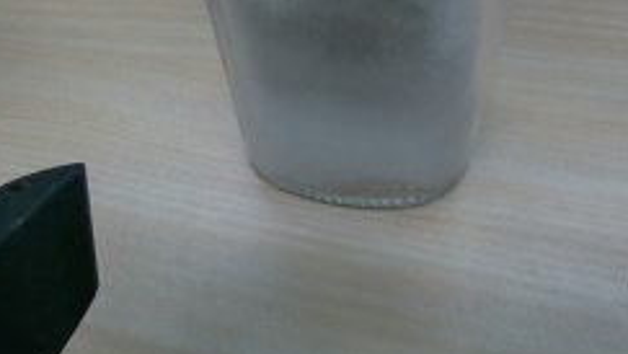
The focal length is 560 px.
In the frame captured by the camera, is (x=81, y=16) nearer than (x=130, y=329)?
No

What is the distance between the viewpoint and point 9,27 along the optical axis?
169 millimetres

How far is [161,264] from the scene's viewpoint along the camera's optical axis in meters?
0.117

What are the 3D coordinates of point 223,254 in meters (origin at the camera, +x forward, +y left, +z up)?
(0.117, 0.019, -0.016)

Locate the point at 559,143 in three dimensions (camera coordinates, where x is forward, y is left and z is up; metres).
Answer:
(0.125, -0.055, 0.008)

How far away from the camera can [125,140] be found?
13.8 centimetres

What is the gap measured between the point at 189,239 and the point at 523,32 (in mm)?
99

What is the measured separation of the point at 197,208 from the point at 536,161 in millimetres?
75

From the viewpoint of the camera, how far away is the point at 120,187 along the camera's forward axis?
0.129m

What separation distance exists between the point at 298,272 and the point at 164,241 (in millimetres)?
30

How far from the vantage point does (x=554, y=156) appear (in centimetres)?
12.3

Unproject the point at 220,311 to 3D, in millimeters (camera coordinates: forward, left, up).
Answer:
(110, 18, -26)

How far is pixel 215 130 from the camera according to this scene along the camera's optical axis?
0.137 m

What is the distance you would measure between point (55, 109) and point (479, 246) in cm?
11.1

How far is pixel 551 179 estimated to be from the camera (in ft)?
0.393

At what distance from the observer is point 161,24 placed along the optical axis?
0.533 ft

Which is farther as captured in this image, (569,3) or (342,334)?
(569,3)

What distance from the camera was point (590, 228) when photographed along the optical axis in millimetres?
112

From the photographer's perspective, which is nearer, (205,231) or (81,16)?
(205,231)

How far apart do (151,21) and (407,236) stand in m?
0.101

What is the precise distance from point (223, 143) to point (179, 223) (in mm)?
23
